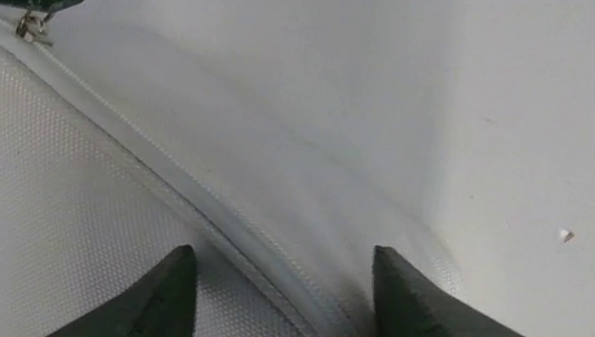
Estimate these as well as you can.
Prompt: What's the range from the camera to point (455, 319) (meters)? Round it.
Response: Point (455, 319) sits about 0.09m away.

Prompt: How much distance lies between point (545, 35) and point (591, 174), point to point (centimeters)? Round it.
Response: ~5cm

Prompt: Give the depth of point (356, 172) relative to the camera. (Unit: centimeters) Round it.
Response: 22cm from the camera.

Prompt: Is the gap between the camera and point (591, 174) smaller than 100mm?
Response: no

